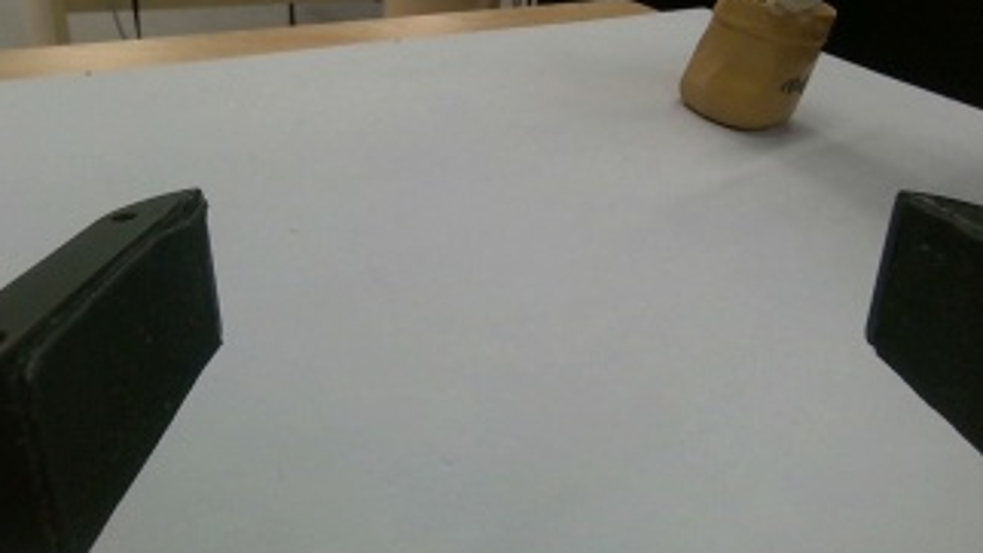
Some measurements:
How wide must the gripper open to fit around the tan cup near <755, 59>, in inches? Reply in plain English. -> The real-world width of the tan cup near <755, 59> is close to 2.8 in.
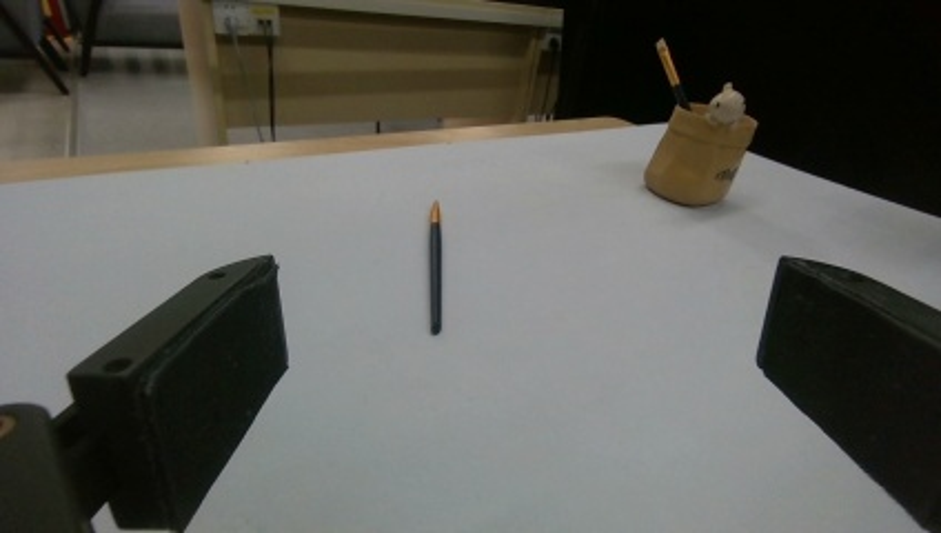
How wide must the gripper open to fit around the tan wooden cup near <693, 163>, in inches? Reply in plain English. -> The real-world width of the tan wooden cup near <693, 163> is close to 2.7 in.
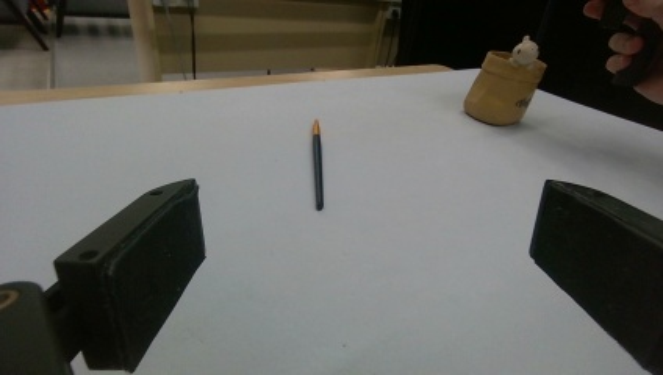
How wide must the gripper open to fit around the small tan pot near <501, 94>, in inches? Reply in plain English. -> The real-world width of the small tan pot near <501, 94> is close to 2.7 in.
